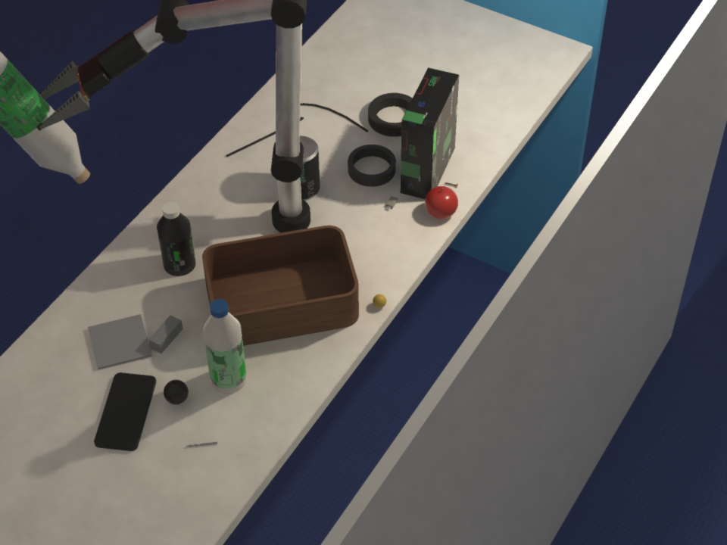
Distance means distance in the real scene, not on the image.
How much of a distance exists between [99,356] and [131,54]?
53.6cm

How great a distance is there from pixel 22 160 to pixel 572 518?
187.4cm

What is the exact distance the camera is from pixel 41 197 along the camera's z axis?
3.87 metres

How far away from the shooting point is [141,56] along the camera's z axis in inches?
96.25

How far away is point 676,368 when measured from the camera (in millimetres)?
3463

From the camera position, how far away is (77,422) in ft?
7.75

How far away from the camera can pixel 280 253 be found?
8.409 ft

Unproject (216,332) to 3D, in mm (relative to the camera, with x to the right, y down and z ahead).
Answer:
(-243, 99, 2289)

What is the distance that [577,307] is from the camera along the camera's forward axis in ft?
7.79

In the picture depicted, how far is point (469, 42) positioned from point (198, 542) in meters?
1.33

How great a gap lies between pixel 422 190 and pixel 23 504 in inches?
37.79

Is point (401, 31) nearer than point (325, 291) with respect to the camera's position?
No

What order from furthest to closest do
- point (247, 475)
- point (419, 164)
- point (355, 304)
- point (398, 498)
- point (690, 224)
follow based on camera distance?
point (690, 224)
point (419, 164)
point (355, 304)
point (247, 475)
point (398, 498)

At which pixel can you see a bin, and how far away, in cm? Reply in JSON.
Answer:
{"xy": [285, 283], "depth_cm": 256.3}

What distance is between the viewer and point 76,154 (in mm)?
2526

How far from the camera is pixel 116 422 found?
235.3cm

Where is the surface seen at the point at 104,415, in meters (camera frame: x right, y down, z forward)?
(-0.441, 0.243, 2.364)

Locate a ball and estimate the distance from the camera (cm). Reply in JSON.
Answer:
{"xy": [379, 300], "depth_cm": 250.8}

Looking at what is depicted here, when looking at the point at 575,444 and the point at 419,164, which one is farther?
the point at 575,444
